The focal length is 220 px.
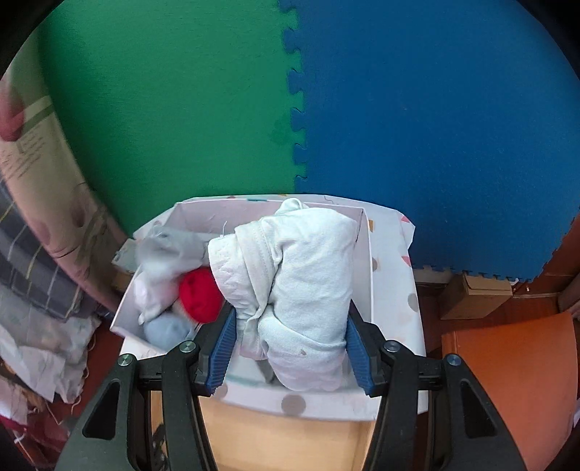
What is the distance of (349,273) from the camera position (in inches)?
3.75

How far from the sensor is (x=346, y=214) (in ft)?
0.975

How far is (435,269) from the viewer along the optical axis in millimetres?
575

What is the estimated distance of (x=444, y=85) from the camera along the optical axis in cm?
22.9

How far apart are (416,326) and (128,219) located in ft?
2.786

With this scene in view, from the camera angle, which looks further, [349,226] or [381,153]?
[381,153]

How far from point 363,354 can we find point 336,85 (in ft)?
1.221

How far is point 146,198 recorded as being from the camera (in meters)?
0.548

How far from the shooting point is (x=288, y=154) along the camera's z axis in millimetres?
415

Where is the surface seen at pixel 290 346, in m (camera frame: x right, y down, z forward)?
(0.000, 0.044, 0.093)

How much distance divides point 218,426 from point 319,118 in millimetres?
602

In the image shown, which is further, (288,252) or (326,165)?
(326,165)

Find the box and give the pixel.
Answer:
[366,261]

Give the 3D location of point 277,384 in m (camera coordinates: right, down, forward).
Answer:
(-0.016, 0.180, 0.254)

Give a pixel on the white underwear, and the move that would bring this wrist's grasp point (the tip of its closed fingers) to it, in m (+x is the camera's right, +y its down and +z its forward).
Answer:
(305, 290), offset (0.006, -0.018, -0.036)

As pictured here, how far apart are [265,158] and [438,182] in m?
0.365

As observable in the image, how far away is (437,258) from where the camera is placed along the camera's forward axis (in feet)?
1.771

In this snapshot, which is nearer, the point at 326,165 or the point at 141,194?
the point at 326,165

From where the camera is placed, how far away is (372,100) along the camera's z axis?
29.4 centimetres
